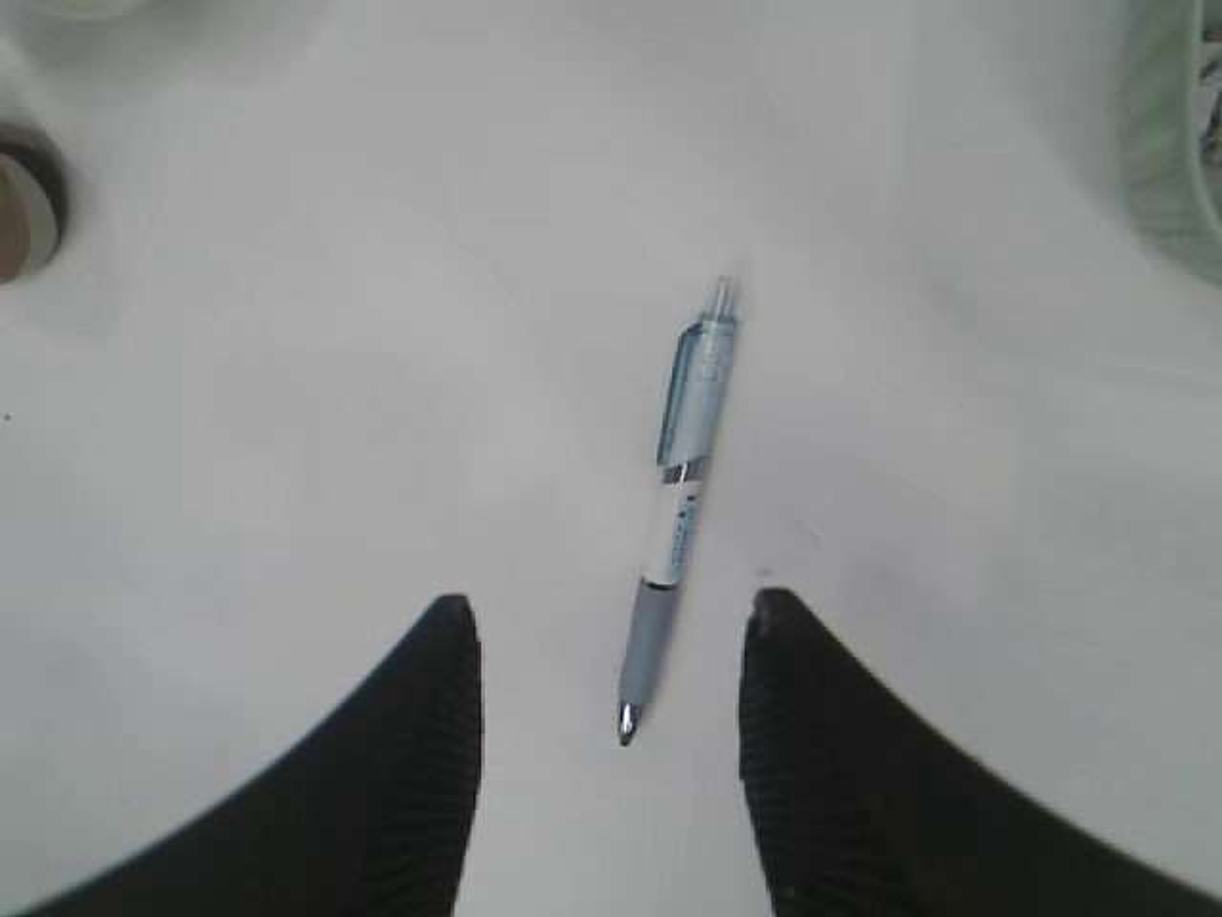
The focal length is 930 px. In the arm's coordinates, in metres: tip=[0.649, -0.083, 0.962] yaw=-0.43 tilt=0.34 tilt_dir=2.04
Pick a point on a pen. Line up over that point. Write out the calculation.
Pen: pixel (707, 344)
Spot straight below the gripper: (743, 385)
Gap right in the image ≈ -0.012 m
Gap up in the image ≈ 0.013 m
Image right, in the arm's axes = (cos(yaw), sin(yaw)) = (cos(-0.43), sin(-0.43)) = (0.909, -0.417)
Image up, in the arm's axes = (-sin(yaw), cos(yaw)) = (0.417, 0.909)
Move = gap right × image right + gap up × image up = -0.012 × (0.909, -0.417) + 0.013 × (0.417, 0.909) = (-0.005, 0.017) m
Goal = tip + move = (0.649, -0.083) + (-0.005, 0.017) = (0.644, -0.066) m
Length of the move = √((-0.005)² + 0.017²) = 0.018 m
Lined up already (within 0.02 m)? 0.018 < 0.02, so yes
